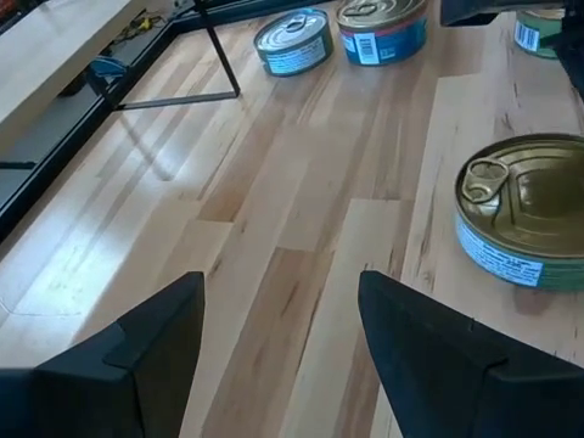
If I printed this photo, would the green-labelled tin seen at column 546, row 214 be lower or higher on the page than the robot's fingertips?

higher

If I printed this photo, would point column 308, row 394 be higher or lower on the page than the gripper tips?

lower

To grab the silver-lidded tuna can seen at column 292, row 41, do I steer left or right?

right

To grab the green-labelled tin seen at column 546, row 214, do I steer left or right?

right

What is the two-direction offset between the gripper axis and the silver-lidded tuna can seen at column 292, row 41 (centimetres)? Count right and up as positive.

(3, 9)

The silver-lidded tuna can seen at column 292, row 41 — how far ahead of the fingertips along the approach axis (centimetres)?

36

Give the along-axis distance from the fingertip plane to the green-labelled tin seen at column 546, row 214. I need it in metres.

0.08

